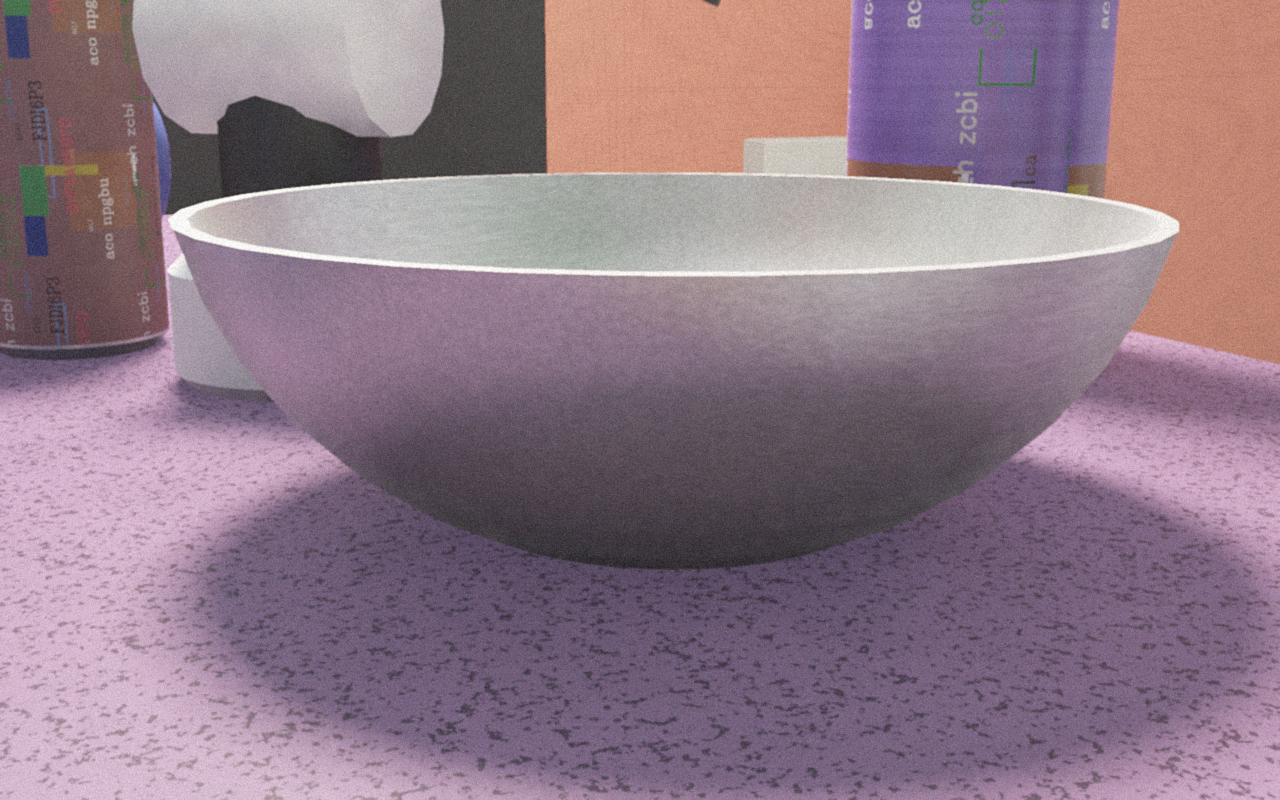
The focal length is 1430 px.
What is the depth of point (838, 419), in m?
0.199
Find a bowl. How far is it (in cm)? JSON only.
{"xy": [673, 362], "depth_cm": 18.9}
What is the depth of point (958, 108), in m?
0.390
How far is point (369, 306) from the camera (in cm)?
19.7
